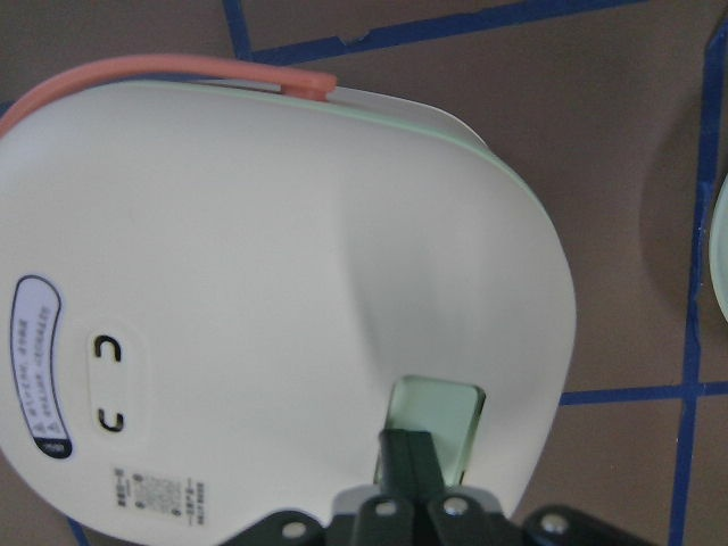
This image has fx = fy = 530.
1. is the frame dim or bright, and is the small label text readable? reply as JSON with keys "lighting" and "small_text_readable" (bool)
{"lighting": "dim", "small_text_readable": false}
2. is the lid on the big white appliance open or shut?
The lid is shut.
3. Give me the direct distance from the spot at pixel (89, 104) to the pale green button at (445, 412).
13 centimetres
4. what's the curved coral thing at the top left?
the appliance's carrying handle
